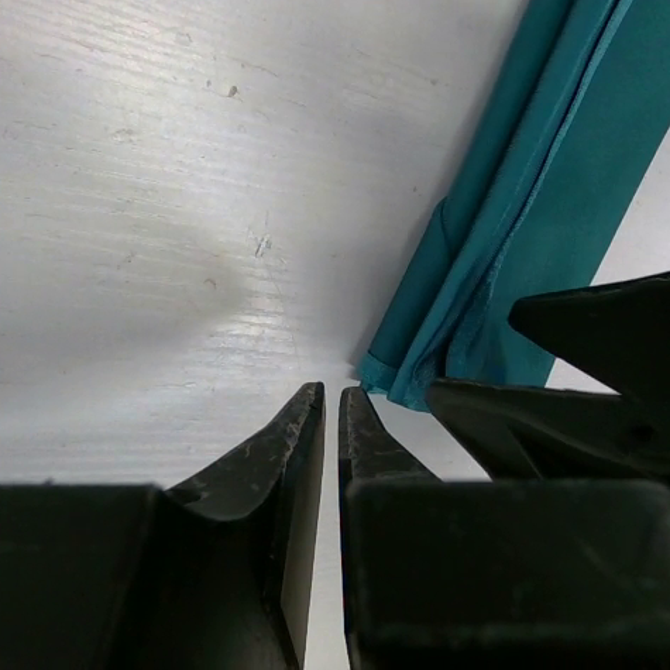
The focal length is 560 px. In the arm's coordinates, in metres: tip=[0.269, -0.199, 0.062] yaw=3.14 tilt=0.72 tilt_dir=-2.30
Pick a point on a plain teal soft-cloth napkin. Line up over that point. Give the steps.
Plain teal soft-cloth napkin: at (598, 71)
Going straight down, the gripper lands at: (267, 344)
Offset right in the picture ≈ 0.128 m
Offset up in the picture ≈ 0.087 m
Picture right, in the arm's axes = (cos(yaw), sin(yaw)) = (cos(3.14), sin(3.14)) = (-1.000, 0.002)
Picture up, in the arm's axes = (-sin(yaw), cos(yaw)) = (-0.002, -1.000)
Move = offset right · picture right + offset up · picture up = 0.128 · (-1.000, 0.002) + 0.087 · (-0.002, -1.000) = (-0.128, -0.087) m
Target = tip + move = (0.269, -0.199) + (-0.128, -0.087) = (0.141, -0.286) m
Length of the move = √((-0.128)² + (-0.087)²) = 0.155 m
Lined up before moving (within 0.02 m)? 0.155 ≥ 0.02, so no
